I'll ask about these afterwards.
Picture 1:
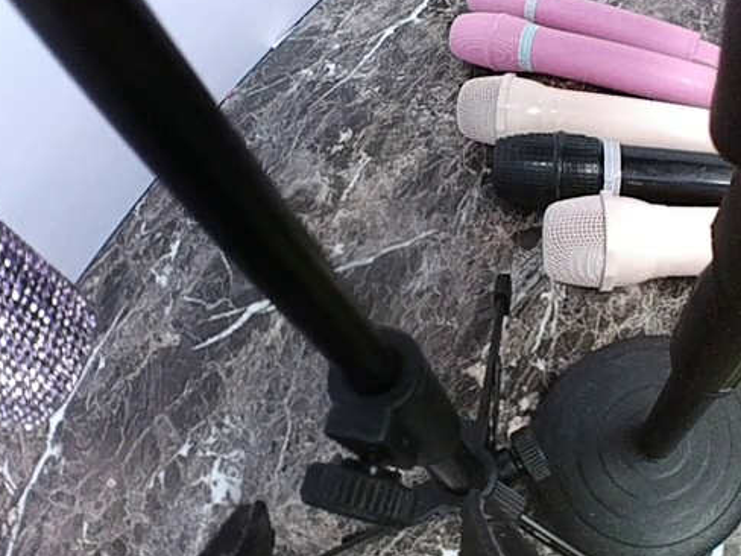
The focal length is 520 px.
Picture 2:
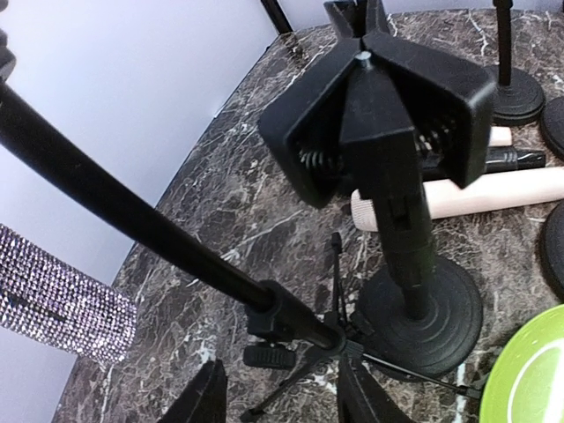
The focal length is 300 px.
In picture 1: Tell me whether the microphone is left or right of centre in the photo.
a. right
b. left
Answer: a
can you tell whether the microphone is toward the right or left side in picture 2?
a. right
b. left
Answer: b
